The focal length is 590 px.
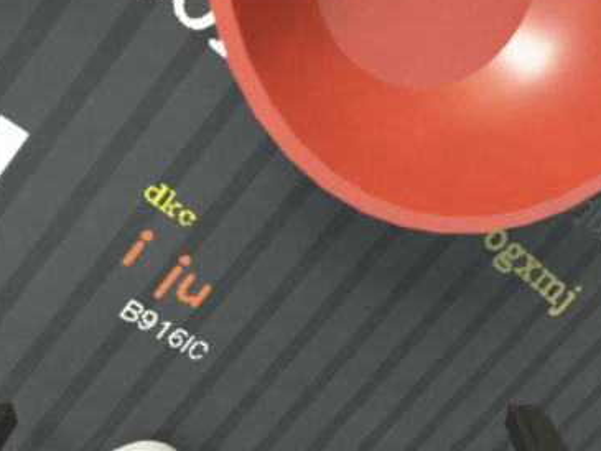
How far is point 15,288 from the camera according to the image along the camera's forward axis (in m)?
0.125

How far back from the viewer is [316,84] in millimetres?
112

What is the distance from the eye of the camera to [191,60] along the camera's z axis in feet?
0.386

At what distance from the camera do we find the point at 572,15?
12.0 centimetres

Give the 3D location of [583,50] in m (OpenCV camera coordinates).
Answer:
(0.058, -0.036, 0.119)

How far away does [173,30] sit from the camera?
0.115 metres

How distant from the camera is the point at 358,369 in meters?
0.149

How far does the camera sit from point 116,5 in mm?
112

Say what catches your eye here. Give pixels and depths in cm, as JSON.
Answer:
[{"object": "bowl", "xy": [476, 12], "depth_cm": 12.2}]

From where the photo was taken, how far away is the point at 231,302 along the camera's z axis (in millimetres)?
136
